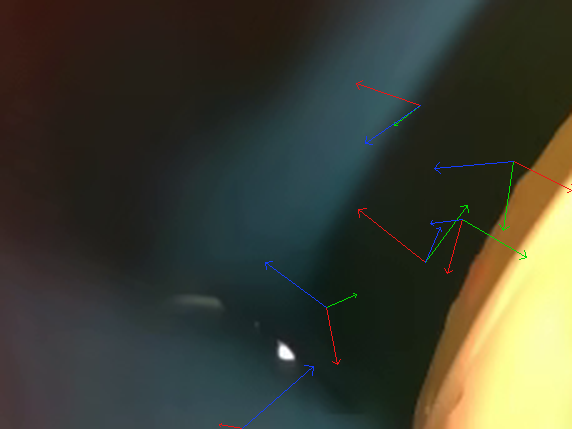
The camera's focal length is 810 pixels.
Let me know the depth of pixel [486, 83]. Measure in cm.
Roughly 8.8cm.

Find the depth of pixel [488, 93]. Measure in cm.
The camera is 8.9cm from pixel [488, 93].

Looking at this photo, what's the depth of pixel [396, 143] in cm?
It's 8.9cm away.

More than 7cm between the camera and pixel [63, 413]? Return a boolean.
true

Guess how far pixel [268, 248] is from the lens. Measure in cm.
Depth: 9.5cm.

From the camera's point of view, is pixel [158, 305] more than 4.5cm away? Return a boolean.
true

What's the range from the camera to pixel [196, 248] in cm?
I'd estimate 9.5cm.

